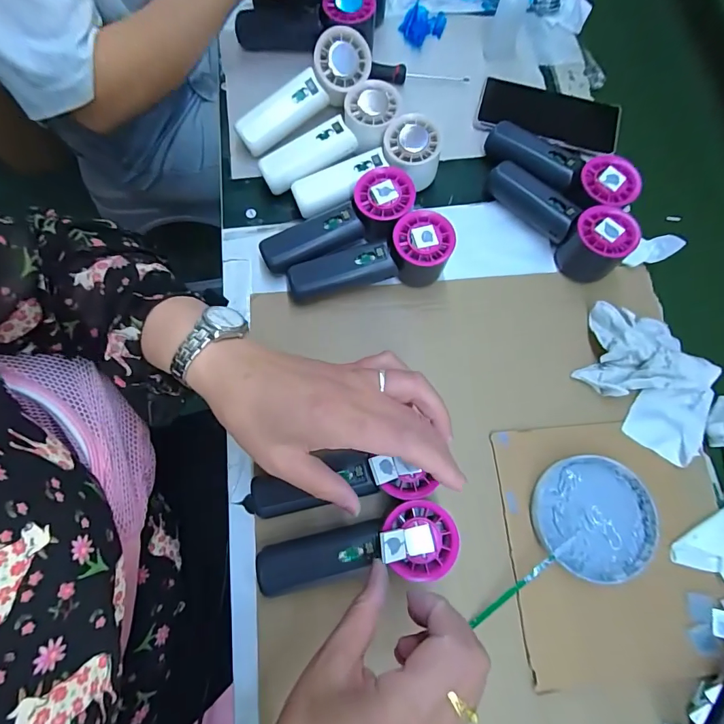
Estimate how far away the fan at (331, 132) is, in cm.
42.0
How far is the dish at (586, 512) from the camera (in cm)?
34.8
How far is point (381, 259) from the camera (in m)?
0.363
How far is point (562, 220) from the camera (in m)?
0.381
